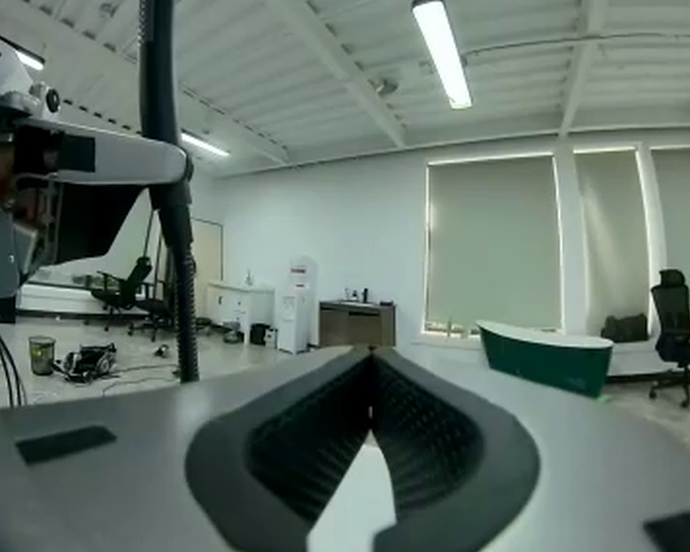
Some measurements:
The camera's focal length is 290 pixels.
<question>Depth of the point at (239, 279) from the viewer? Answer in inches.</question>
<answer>195.0 inches</answer>
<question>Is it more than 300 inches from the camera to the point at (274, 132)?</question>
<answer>No</answer>
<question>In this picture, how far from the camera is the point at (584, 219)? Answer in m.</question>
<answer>2.614 metres</answer>
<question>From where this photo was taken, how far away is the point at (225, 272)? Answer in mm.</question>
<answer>5135 millimetres</answer>
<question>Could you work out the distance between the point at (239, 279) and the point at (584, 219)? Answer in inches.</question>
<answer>199.6 inches</answer>
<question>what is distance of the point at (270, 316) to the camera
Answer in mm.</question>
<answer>4620 millimetres</answer>
